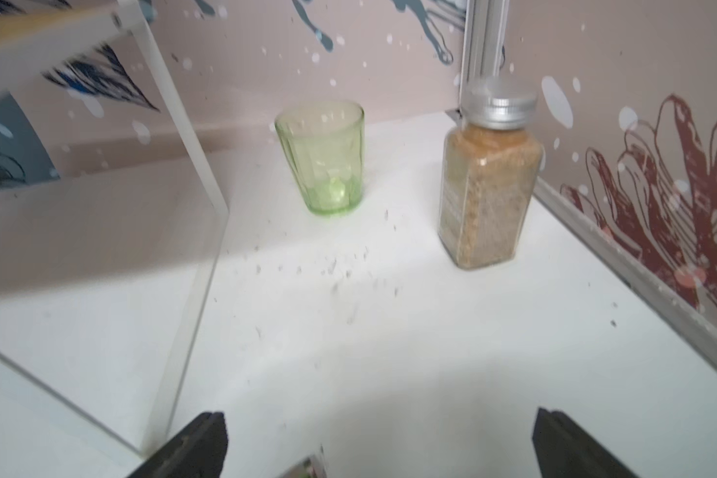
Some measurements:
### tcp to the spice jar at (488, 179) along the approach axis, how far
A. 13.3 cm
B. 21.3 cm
A

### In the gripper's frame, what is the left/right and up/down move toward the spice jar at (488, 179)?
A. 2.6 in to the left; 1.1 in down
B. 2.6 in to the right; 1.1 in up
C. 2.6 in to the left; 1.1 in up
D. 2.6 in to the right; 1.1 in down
B

